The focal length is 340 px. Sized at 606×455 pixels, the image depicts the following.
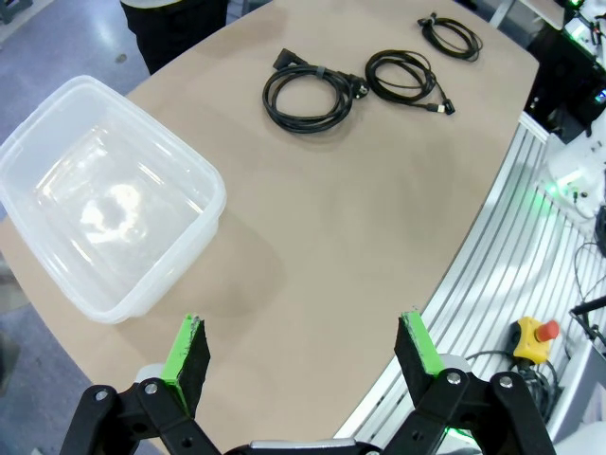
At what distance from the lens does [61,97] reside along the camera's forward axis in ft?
1.273

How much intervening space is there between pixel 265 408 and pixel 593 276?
86.7cm

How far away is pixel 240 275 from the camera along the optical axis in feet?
1.434

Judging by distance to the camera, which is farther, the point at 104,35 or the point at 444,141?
the point at 104,35

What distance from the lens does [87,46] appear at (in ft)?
5.595

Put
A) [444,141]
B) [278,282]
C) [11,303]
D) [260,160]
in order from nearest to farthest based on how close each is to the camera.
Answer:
[278,282] < [260,160] < [444,141] < [11,303]

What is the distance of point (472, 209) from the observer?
20.22 inches

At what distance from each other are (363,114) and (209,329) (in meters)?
0.416

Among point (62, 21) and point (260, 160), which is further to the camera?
point (62, 21)

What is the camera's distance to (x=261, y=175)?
491 millimetres

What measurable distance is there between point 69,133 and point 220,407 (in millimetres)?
461

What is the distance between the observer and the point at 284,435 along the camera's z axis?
0.371 meters

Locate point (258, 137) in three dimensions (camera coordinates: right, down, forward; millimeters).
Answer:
(-69, -148, 515)

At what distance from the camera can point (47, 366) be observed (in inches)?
43.35

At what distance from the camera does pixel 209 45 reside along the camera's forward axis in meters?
0.583

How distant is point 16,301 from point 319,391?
1551 millimetres

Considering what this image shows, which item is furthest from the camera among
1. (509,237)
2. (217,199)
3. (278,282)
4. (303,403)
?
(509,237)

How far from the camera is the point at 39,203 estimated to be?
1.387 feet

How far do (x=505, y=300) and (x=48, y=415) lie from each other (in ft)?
5.533

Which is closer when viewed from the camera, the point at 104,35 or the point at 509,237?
the point at 509,237

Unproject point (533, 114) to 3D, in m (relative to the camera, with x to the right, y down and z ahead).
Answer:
(1.384, -0.714, 1.640)

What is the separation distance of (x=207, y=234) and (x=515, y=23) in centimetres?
353.3

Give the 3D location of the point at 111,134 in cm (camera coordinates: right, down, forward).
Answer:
(-31.1, -16.1, 48.3)
